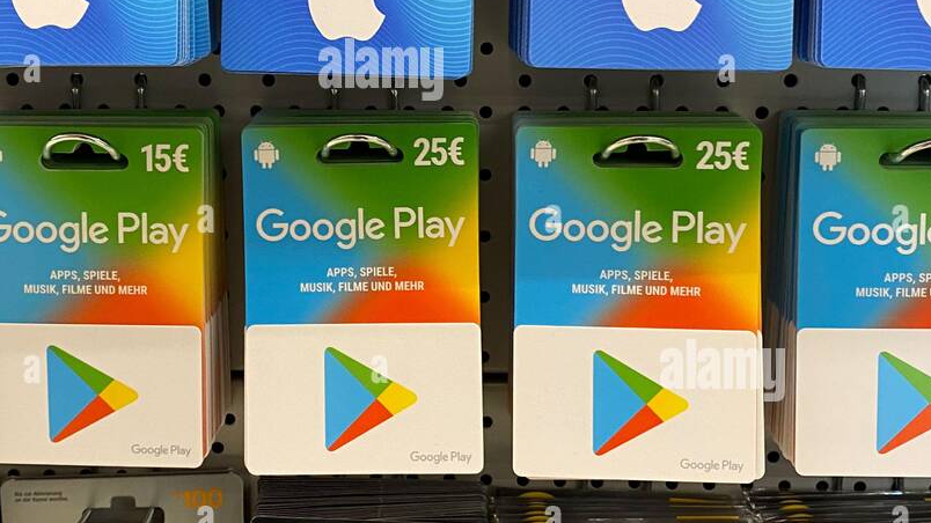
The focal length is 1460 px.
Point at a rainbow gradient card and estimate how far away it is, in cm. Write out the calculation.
Location: (638, 296)
Edges: (636, 116), (638, 477)
Size in the image = √((638 − 636)² + (477 − 116)²) = 361 px
True size ≈ 13.0 cm
Distance = focal length × true size / size in the image = 1460 × 13.0 / 361 = 52.6 cm
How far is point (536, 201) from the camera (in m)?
0.53
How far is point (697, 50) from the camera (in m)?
0.49
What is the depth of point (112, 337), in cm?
53.2
